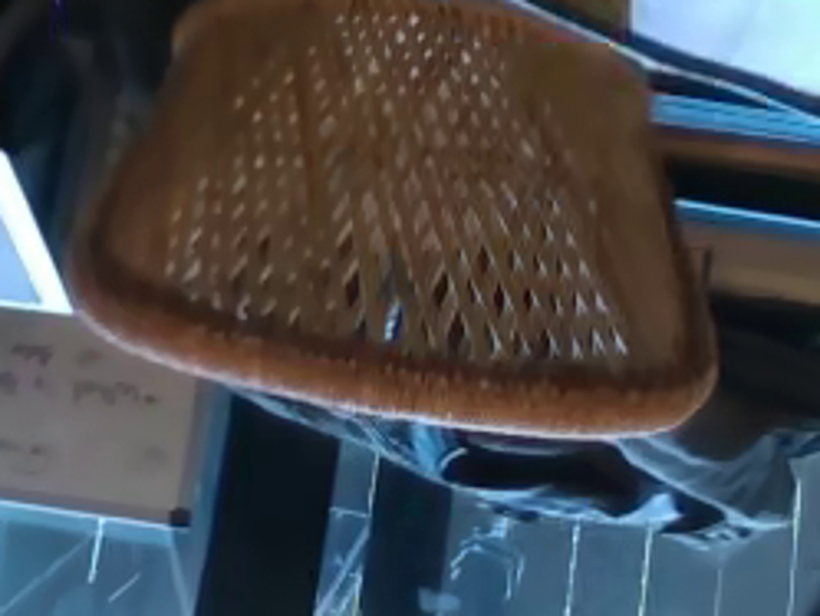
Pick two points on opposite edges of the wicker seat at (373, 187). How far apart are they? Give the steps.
True span ~ 43.5 cm
Edges: (130, 135), (690, 257)
Apparent span = sqrt((690 - 130)**2 + (257 - 135)**2) = 573 px
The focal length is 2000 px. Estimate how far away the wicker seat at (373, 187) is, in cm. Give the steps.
Depth = focal length * true span / apparent span = 2000 * 43.5 / 573 = 151.8 cm
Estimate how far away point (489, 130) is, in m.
1.468
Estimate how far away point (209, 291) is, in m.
1.403
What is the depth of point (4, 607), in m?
2.884
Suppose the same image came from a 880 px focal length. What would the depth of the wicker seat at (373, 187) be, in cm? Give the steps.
Depth = focal length * true span / apparent span = 880 * 43.5 / 573 = 66.8 cm
